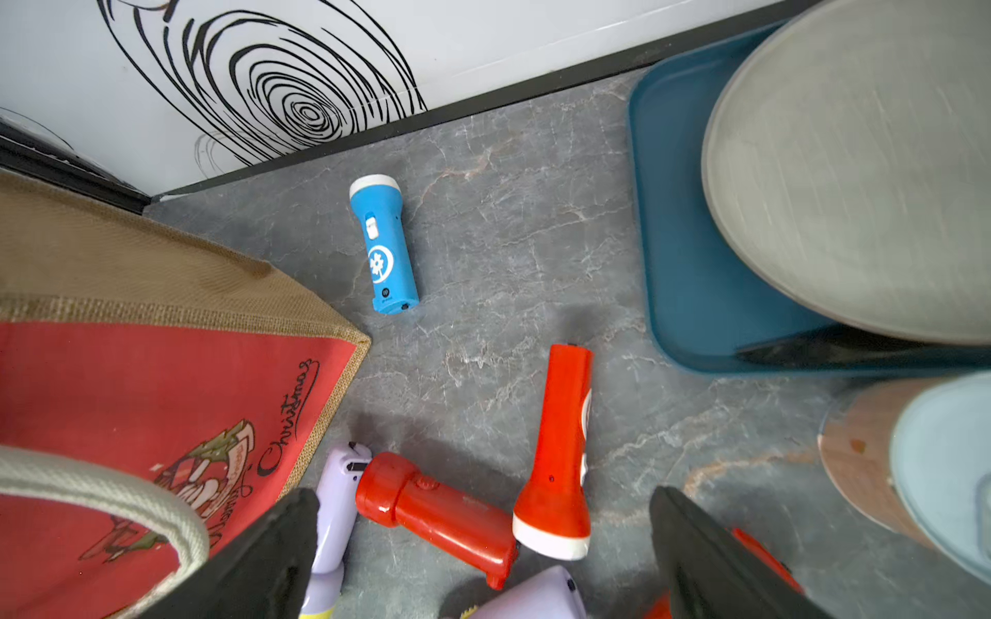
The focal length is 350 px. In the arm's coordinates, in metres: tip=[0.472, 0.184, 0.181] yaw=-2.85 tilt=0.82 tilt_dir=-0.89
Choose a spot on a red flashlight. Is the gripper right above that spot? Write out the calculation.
Red flashlight: pixel (560, 455)
Where the gripper would land: (567, 455)
Error right in the picture ≈ -0.004 m
Error up in the picture ≈ 0.000 m
Picture right, in the arm's axes = (cos(yaw), sin(yaw)) = (cos(-2.85), sin(-2.85)) = (-0.958, -0.287)
Picture up, in the arm's axes = (-sin(yaw), cos(yaw)) = (0.287, -0.958)
Move = error right × picture right + error up × picture up = -0.004 × (-0.958, -0.287) + 0.000 × (0.287, -0.958) = (0.004, 0.001) m
New position = tip + move = (0.472, 0.184) + (0.004, 0.001) = (0.476, 0.185) m
Length of the move = √(0.004² + 0.001²) = 0.004 m
Lined up (within 0.02 m)? 0.004 < 0.02, so yes
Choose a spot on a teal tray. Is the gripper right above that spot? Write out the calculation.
Teal tray: pixel (686, 267)
Where the gripper would land: (567, 455)
Error right in the picture ≈ 0.082 m
Error up in the picture ≈ 0.113 m
Picture right, in the arm's axes = (cos(yaw), sin(yaw)) = (cos(-2.85), sin(-2.85)) = (-0.958, -0.287)
Picture up, in the arm's axes = (-sin(yaw), cos(yaw)) = (0.287, -0.958)
Move = error right × picture right + error up × picture up = 0.082 × (-0.958, -0.287) + 0.113 × (0.287, -0.958) = (-0.046, -0.132) m
New position = tip + move = (0.472, 0.184) + (-0.046, -0.132) = (0.426, 0.052) m
Length of the move = √((-0.046)² + (-0.132)²) = 0.140 m
Lined up (within 0.02 m)? 0.140 ≥ 0.02, so no
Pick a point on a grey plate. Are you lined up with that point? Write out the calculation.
Grey plate: pixel (858, 161)
Where the gripper would land: (567, 455)
Error right in the picture ≈ 0.176 m
Error up in the picture ≈ 0.158 m
Picture right, in the arm's axes = (cos(yaw), sin(yaw)) = (cos(-2.85), sin(-2.85)) = (-0.958, -0.287)
Picture up, in the arm's axes = (-sin(yaw), cos(yaw)) = (0.287, -0.958)
Move = error right × picture right + error up × picture up = 0.176 × (-0.958, -0.287) + 0.158 × (0.287, -0.958) = (-0.123, -0.202) m
New position = tip + move = (0.472, 0.184) + (-0.123, -0.202) = (0.349, -0.018) m
Length of the move = √((-0.123)² + (-0.202)²) = 0.237 m
Lined up (within 0.02 m)? 0.237 ≥ 0.02, so no
